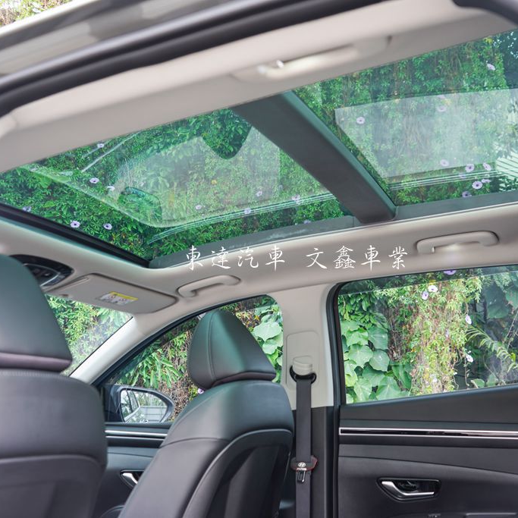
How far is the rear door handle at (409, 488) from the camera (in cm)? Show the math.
Endpoints: (379, 485), (440, 485)
Real size ≈ 17.0 cm
Apparent size = 440 - 379 = 61 px
Focal length ≈ 600 px
Distance = focal length * real size / apparent size = 600 * 17.0 / 61 = 167.2 cm
